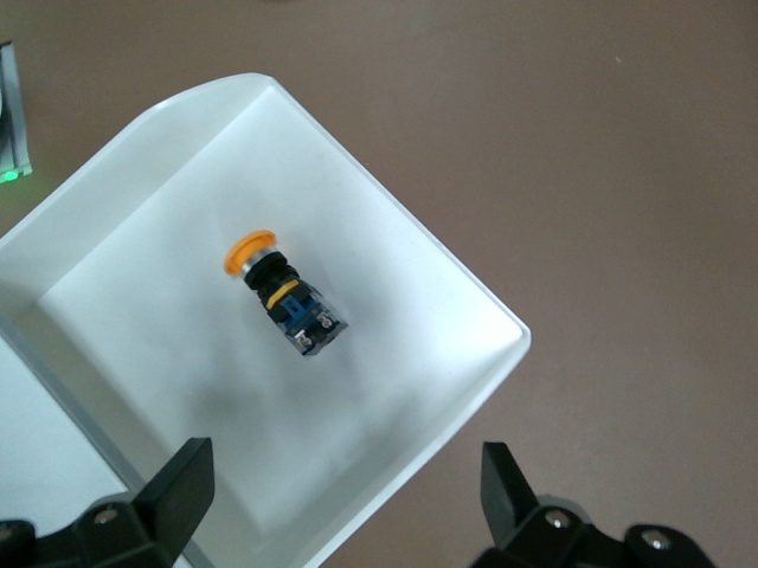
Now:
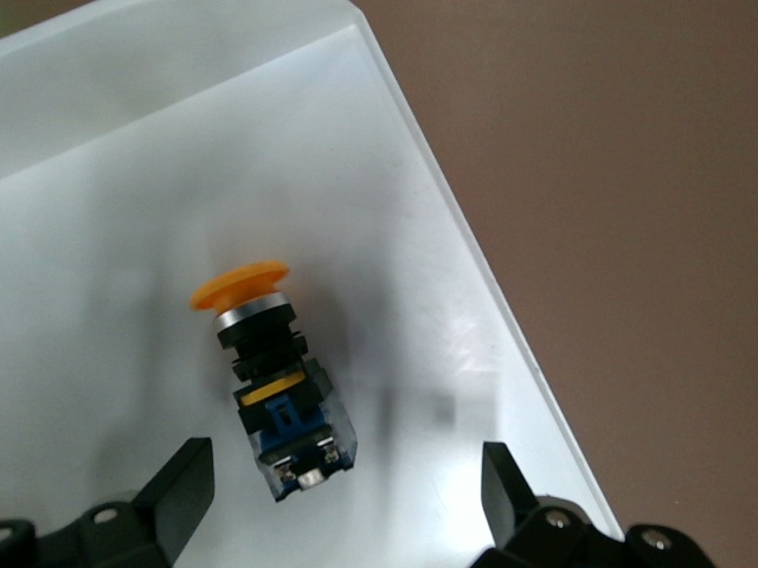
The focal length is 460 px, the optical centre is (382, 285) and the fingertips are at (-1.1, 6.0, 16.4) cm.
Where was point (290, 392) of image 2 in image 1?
[292, 292]
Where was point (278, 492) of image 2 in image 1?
[303, 351]
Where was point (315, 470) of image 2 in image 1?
[320, 333]
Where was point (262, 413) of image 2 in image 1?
[280, 309]
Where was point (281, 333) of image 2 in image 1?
[277, 266]
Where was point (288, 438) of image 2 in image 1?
[299, 318]
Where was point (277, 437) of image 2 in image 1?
[293, 320]
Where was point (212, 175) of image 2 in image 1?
[214, 200]
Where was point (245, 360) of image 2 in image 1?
[262, 286]
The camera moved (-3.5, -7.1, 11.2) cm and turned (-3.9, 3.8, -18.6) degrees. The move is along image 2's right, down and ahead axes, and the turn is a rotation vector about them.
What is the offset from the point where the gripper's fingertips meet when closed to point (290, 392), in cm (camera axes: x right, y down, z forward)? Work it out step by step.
In image 1: (292, 292)
Lens distortion: small
Corrected for the turn = (292, 292) rotated by (3.9, -3.8, 18.6) degrees = (268, 226)
Disparity in y = 226 - 392 = -166 px
Pixels from centre = 226 - 285 = -59 px
Depth = (focal length * move down - pixels from centre * move ahead) / disparity = (460 * (-7.1) - (-59) * 11.2) / (-166) = (-3266 - (-660.8)) / (-166) = -2605.2 / (-166) = 15.7 cm
Right of the camera = (x - centre x) * depth / focal length = (290 - 382) * 15.7 / 460 = -3.1 cm
Down from the camera = (y - centre y) * depth / focal length = (392 - 285) * 15.7 / 460 = 3.7 cm
From the fingertips = (right, down, depth) - fingertips = (-3.1, 3.7, 15.7) - (-1.1, 6.0, 16.4) = (-2.0, -2.3, -0.7) cm
Would the fingertips close on that exact spot? no
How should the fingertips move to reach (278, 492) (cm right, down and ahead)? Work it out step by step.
In image 1: (303, 351)
Lens distortion: small
Corrected for the turn = (303, 351) rotated by (3.9, -3.8, 18.6) degrees = (260, 287)
Disparity in y = 287 - 492 = -205 px
Pixels from centre = 287 - 285 = 2 px
Depth = (focal length * move down - pixels from centre * move ahead) / disparity = (460 * (-7.1) - 2 * 11.2) / (-205) = (-3266 - 22.4) / (-205) = -3288.4 / (-205) = 16.0 cm
Right of the camera = (x - centre x) * depth / focal length = (278 - 382) * 16.0 / 460 = -3.6 cm
Down from the camera = (y - centre y) * depth / focal length = (492 - 285) * 16.0 / 460 = 7.2 cm
From the fingertips = (right, down, depth) - fingertips = (-3.6, 7.2, 16.0) - (-1.1, 6.0, 16.4) = (-2.5, 1.2, -0.4) cm
Would the fingertips close on that exact spot? maybe
